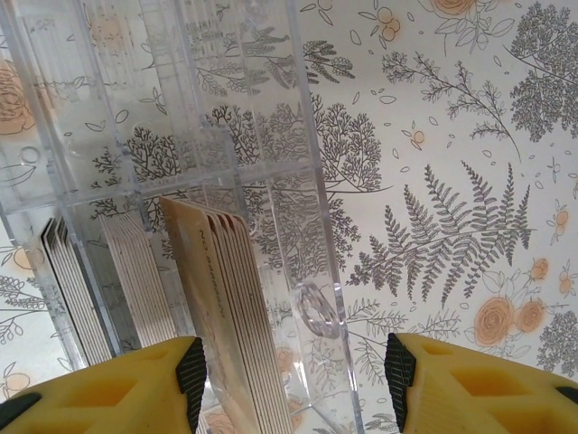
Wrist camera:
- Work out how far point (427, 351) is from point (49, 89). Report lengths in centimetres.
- Roughly 17.4 cm.
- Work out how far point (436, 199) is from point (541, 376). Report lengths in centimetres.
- Roughly 17.7 cm.
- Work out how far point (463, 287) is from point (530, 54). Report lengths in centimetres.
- Roughly 16.7 cm.
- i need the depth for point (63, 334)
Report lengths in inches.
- About 6.6 in from the camera.
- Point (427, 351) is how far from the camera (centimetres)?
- Around 7.8 cm.
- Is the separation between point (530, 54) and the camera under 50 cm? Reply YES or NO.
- YES
